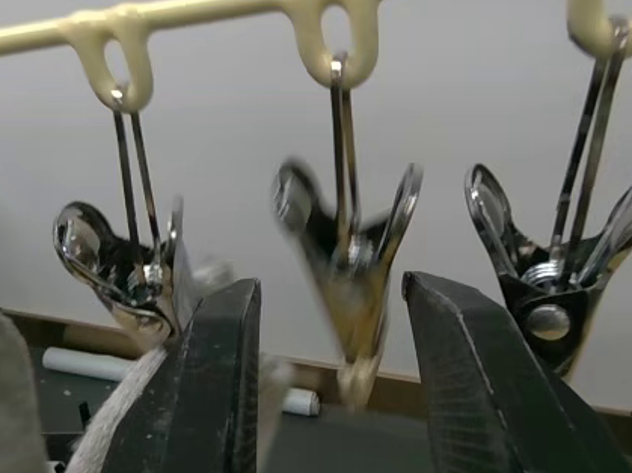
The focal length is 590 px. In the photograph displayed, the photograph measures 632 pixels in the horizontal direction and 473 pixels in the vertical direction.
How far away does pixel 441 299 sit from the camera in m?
0.091

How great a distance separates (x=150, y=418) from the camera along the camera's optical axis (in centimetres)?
6.7

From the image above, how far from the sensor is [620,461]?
0.211 ft

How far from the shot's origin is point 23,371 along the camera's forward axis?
7.44 inches

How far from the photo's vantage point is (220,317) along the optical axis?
82mm

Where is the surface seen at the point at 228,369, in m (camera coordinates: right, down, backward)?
(-0.011, 0.016, -0.072)

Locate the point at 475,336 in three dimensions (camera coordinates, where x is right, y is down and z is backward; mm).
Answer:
(21, 13, -78)

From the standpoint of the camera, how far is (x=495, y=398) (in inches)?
2.71

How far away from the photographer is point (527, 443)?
6.4cm

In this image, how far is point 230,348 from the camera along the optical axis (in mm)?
76

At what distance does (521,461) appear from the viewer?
6.2 cm

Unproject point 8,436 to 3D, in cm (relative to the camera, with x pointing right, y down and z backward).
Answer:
(-10.0, 6.5, -18.5)
